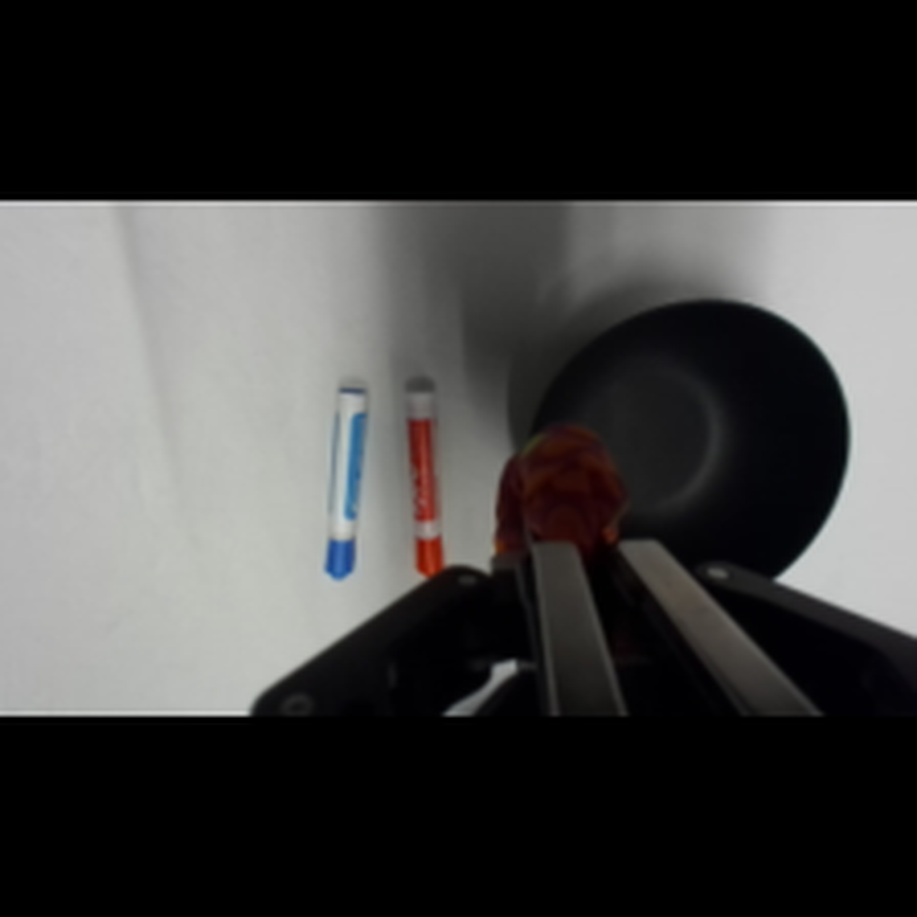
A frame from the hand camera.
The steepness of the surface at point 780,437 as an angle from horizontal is 63°.
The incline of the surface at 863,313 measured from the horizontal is 0°.
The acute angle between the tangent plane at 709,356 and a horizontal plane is 59°.
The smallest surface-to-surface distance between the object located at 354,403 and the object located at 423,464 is 25 millimeters.
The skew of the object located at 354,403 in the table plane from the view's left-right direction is 82°.
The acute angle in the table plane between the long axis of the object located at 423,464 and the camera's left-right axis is 86°.
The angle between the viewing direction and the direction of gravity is 14°.
